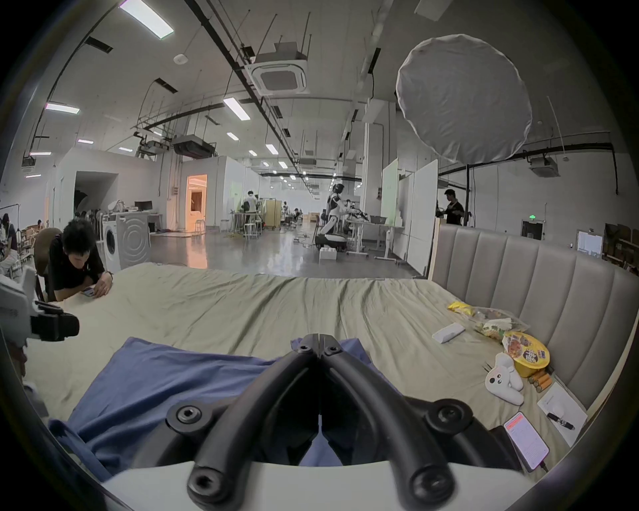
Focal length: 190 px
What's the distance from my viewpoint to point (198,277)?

Looks like 849 mm.

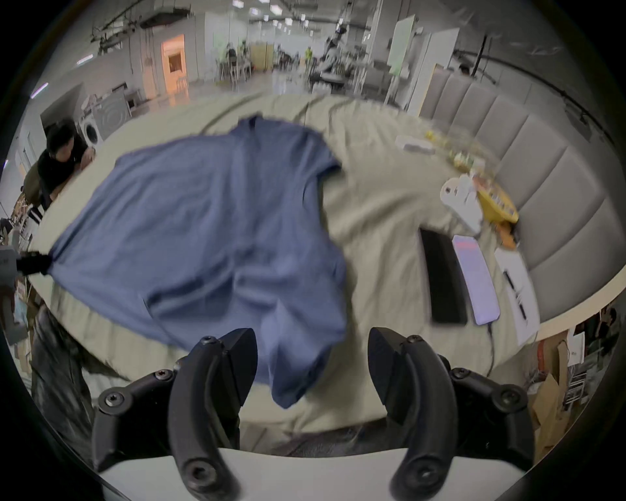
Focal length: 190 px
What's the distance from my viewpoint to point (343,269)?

Looks like 209 mm.

